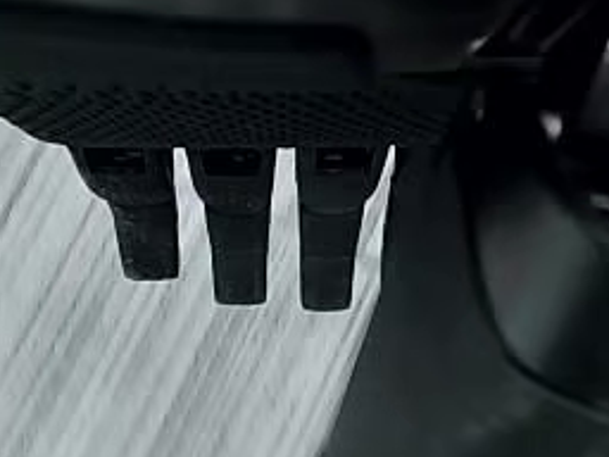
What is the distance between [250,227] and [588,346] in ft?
0.304

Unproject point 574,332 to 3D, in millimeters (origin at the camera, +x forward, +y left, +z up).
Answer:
(65, -24, -9)

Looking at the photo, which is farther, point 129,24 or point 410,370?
point 410,370

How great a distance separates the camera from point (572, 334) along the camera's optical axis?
65 millimetres

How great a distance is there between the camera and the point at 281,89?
0.230 feet

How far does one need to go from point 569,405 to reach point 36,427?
1.704 feet

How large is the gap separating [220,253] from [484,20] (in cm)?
11.0

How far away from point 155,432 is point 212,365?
0.063 meters

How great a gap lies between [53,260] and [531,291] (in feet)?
1.706

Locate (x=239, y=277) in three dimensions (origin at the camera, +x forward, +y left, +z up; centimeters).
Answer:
(17.2, 1.6, -1.2)

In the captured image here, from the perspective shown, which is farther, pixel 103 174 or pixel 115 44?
pixel 103 174

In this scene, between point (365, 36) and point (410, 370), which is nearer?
point (365, 36)

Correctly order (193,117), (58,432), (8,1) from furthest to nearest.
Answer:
1. (58,432)
2. (193,117)
3. (8,1)

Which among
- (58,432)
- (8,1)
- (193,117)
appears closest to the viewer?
(8,1)

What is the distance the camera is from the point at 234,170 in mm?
113

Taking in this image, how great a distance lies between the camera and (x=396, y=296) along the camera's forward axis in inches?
3.46

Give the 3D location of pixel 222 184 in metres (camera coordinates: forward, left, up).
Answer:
(0.120, 0.014, 0.007)

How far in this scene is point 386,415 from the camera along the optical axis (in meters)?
0.087

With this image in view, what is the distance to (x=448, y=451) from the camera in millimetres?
78

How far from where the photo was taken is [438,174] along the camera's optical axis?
78 mm

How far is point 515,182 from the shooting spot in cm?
6.7

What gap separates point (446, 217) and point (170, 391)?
48.1cm

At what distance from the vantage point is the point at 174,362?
0.533m
